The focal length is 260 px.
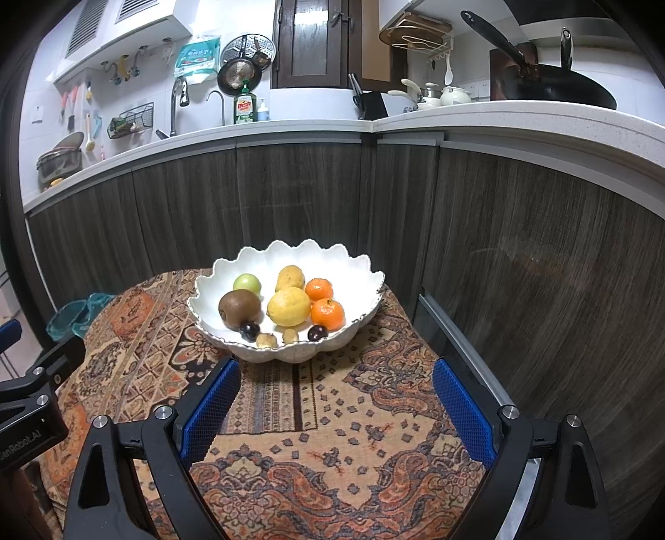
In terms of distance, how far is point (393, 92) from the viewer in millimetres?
968

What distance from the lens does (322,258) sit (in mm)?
464

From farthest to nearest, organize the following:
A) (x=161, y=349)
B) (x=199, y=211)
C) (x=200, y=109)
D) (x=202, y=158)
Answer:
1. (x=200, y=109)
2. (x=199, y=211)
3. (x=202, y=158)
4. (x=161, y=349)

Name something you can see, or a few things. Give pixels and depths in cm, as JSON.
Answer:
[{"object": "green fruit", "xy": [246, 283], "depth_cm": 38.6}, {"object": "yellow lemon", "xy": [289, 306], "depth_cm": 33.1}, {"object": "patterned tablecloth", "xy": [333, 436], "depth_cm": 22.3}, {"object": "yellow-brown fruit", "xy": [290, 278], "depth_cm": 41.4}, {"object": "brown kiwi", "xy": [239, 308], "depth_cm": 33.4}, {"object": "white scalloped bowl", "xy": [357, 278], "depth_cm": 41.2}]

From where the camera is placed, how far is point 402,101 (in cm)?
104.8

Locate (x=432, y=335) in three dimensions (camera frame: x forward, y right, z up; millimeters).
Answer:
(530, 210, -110)

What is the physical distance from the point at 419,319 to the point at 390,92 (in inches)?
42.83

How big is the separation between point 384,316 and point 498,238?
0.692 ft

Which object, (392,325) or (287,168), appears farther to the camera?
(287,168)

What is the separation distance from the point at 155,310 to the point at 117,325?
8.7 centimetres

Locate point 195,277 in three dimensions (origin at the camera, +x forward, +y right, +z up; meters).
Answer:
(0.488, -0.300, 0.017)

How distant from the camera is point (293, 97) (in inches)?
40.18

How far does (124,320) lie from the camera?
1.142ft

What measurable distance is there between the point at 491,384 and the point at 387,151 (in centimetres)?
62.1

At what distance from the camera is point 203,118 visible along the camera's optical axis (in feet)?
3.13

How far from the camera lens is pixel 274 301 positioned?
336 mm

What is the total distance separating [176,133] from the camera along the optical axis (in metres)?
0.96

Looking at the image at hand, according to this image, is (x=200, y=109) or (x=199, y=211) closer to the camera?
(x=199, y=211)
